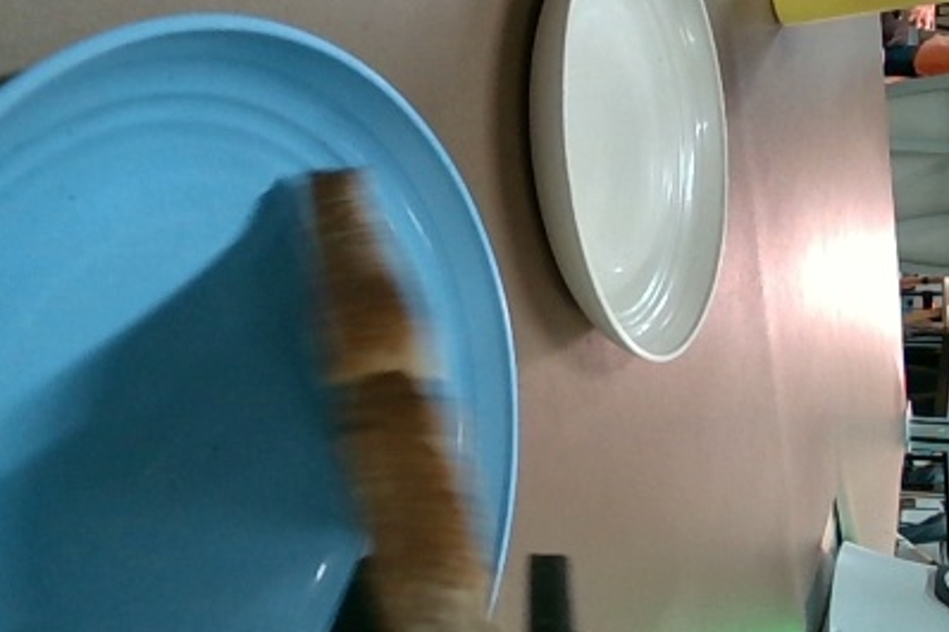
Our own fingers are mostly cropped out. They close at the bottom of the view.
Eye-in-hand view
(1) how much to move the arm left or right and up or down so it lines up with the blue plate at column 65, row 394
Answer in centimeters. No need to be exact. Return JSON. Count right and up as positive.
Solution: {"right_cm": -8, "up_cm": 4}
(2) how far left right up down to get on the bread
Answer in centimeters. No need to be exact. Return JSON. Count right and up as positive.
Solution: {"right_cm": -1, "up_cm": 3}
